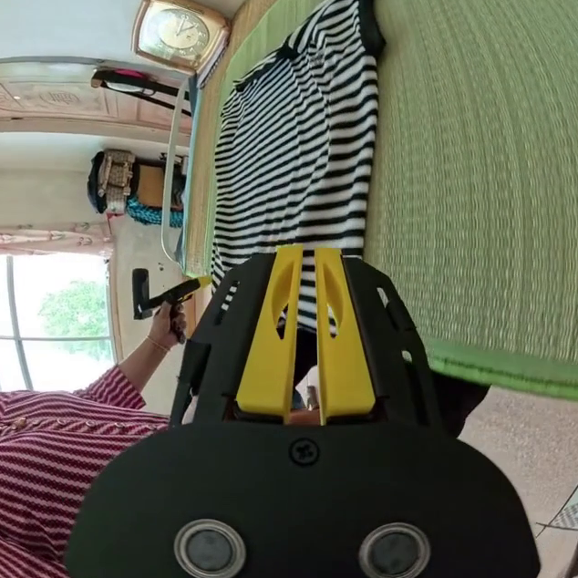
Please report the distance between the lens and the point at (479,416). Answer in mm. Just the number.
672

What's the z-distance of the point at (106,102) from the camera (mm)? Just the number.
1264

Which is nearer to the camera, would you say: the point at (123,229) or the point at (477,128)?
point at (477,128)

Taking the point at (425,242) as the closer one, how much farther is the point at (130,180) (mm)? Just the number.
1954

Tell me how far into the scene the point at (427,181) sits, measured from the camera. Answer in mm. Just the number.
211

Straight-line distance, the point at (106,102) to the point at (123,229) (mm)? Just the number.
1870

